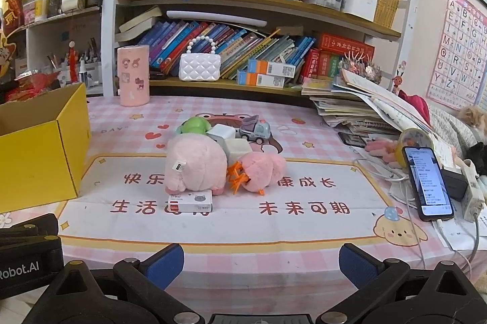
[request] is the pink plush toy thinner than 42 millimeters across
Write 1 for yes and 0 for no.
[reply] 0
[request] How much distance separates the camera from the pink plush toy (mm)?
[reply] about 277 millimeters
